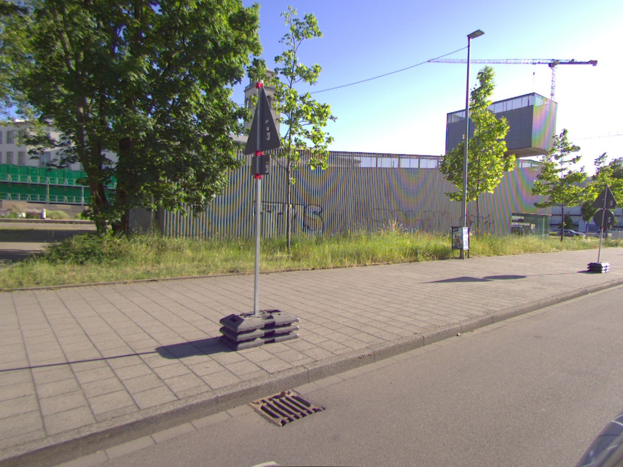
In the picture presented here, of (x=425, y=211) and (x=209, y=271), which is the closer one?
(x=209, y=271)

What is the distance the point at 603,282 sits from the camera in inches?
408

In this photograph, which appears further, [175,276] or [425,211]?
[425,211]

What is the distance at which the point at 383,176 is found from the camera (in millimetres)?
24814

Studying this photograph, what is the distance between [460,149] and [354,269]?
11.6 m

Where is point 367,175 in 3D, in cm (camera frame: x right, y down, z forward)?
(348, -347, 2404)

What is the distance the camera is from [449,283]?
30.2 ft

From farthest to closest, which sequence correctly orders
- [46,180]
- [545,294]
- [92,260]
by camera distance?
[46,180]
[92,260]
[545,294]

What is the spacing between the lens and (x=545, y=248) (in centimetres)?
2174

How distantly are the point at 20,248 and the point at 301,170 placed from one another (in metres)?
13.0

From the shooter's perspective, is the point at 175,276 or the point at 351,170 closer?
the point at 175,276

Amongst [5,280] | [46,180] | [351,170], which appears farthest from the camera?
[46,180]

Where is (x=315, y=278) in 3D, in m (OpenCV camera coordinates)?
(0.10, 1.03, 9.19)

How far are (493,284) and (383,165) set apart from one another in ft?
53.8

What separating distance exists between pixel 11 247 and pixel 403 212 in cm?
2097

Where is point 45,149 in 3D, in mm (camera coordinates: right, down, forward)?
(-6703, -2046, 9742)

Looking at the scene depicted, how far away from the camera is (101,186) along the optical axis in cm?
1248

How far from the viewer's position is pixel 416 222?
26740mm

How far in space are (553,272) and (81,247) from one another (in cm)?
1373

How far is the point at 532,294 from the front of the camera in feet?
27.1

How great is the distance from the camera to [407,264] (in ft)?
41.5

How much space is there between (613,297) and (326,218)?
15.0m

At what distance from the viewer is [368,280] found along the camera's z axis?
30.1 ft
